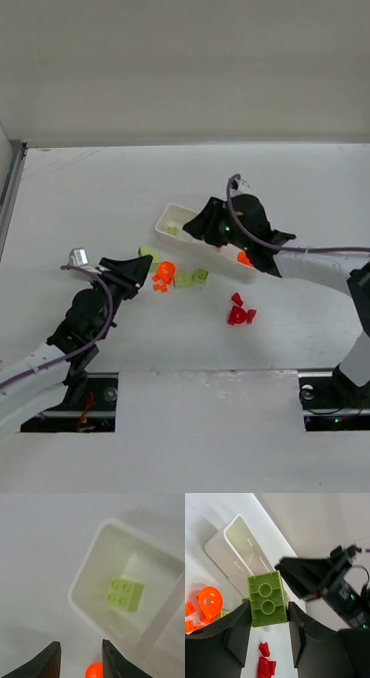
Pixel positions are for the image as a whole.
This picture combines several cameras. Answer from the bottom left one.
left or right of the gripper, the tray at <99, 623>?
Confirmed: right.
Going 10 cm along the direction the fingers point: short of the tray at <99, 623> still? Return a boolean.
False
